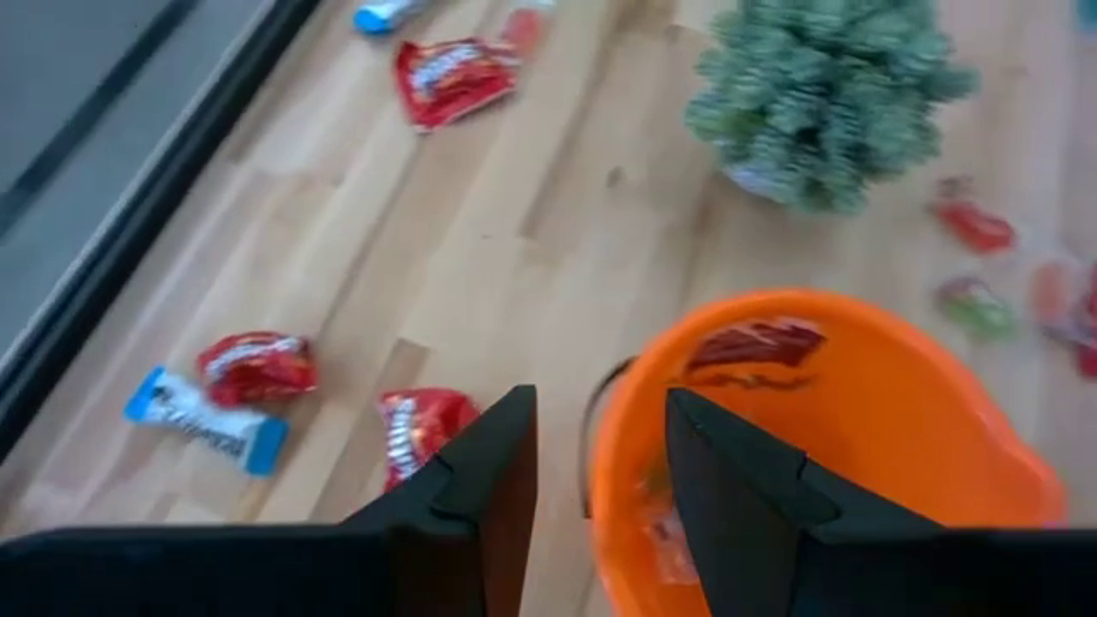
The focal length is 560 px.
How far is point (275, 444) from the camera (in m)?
0.322
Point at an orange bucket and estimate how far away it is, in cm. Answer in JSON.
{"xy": [863, 395], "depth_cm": 25.7}
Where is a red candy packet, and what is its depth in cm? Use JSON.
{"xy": [429, 413], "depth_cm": 31.5}
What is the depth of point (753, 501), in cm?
7.0
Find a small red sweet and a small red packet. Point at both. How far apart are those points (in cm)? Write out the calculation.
Small red sweet: pixel (984, 230), depth ≈ 38.0 cm
Small red packet: pixel (257, 367), depth ≈ 31.9 cm
Difference in the image plane ≈ 47.7 cm
Depth difference = 38.0 − 31.9 = 6.1 cm
Total distance = √(difference in the image plane² + depth difference²) = √(47.7² + 6.1²) = 48.1 cm
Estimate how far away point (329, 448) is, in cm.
33.3
